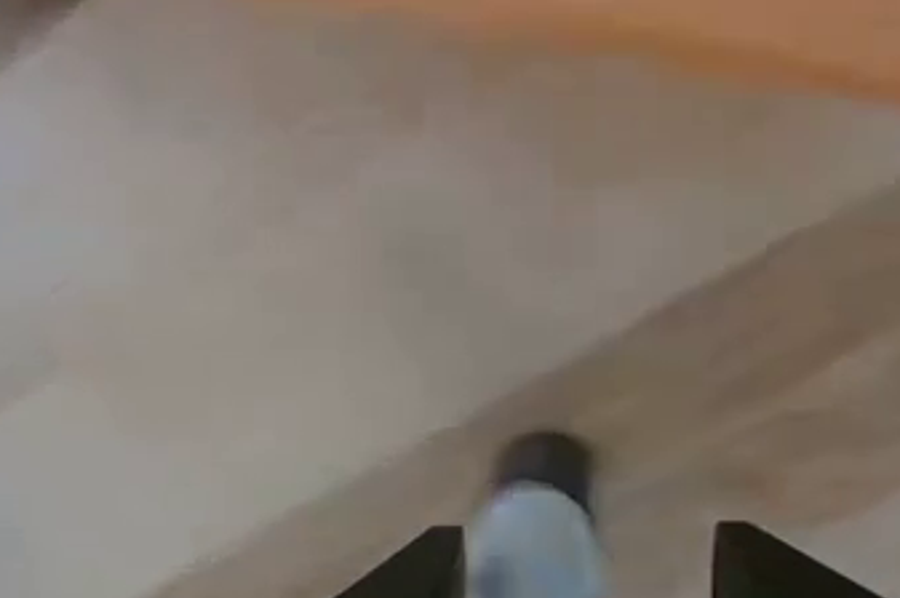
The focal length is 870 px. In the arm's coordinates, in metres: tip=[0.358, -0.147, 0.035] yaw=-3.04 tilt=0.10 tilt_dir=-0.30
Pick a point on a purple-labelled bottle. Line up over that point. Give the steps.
Purple-labelled bottle: pixel (532, 540)
Going straight down, the gripper lands at: (598, 448)
Gap right in the image: about -0.009 m
Gap up in the image: about -0.005 m
Image right, in the arm's axes = (cos(yaw), sin(yaw)) = (cos(-3.04), sin(-3.04)) = (-0.995, -0.101)
Image up, in the arm's axes = (-sin(yaw), cos(yaw)) = (0.101, -0.995)
Move = gap right * image right + gap up * image up = -0.009 * (-0.995, -0.101) + (-0.005) * (0.101, -0.995) = (0.008, 0.006) m
Target = tip + move = (0.358, -0.147) + (0.008, 0.006) = (0.366, -0.141) m
Distance to move = sqrt(0.008^2 + 0.006^2) = 0.010 m
Lined up to begin with (within 0.02 m)? 0.010 < 0.02, so yes
